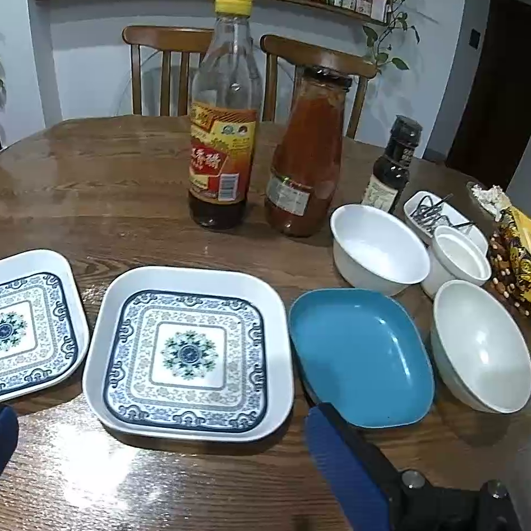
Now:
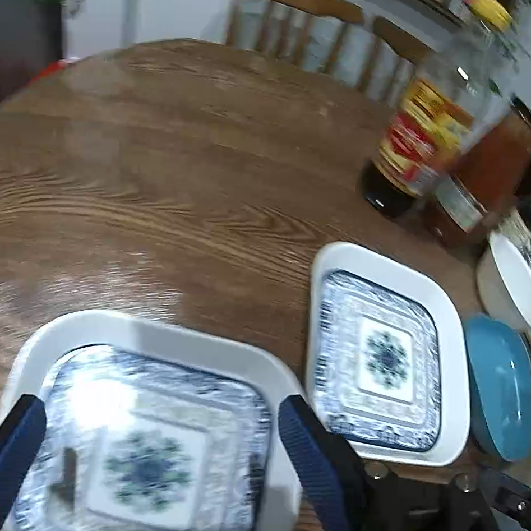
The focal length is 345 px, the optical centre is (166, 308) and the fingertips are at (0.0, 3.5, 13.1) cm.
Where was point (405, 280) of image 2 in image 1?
[217, 282]
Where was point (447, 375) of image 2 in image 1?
[271, 357]
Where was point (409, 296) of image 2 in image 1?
[223, 294]
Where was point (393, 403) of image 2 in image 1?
[196, 391]
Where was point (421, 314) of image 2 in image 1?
[240, 307]
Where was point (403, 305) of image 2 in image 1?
[217, 304]
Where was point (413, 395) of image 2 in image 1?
[223, 381]
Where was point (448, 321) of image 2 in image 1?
[269, 306]
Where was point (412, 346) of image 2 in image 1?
[225, 337]
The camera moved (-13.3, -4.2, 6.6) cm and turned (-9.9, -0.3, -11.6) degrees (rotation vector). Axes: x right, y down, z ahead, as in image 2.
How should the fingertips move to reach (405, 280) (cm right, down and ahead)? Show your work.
In image 1: (217, 282)
Lens distortion: too large to triangulate
Estimated depth ≈ 21.7 cm
Right of the camera ≈ 18.3 cm
Down from the camera ≈ -2.1 cm
Offset = (right, down, depth) − fingertips = (18.3, -2.1, 21.7) − (0.0, 3.5, 13.1) = (18.3, -5.6, 8.6) cm
If I closed now, would that point be between the fingertips? no
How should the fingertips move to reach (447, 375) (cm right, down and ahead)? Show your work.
In image 1: (271, 357)
Lens distortion: too large to triangulate
Estimated depth ≈ 19.0 cm
Right of the camera ≈ 20.9 cm
Down from the camera ≈ 5.0 cm
Offset = (right, down, depth) − fingertips = (20.9, 5.0, 19.0) − (0.0, 3.5, 13.1) = (20.9, 1.5, 5.9) cm
If I closed now, would that point be between the fingertips? no
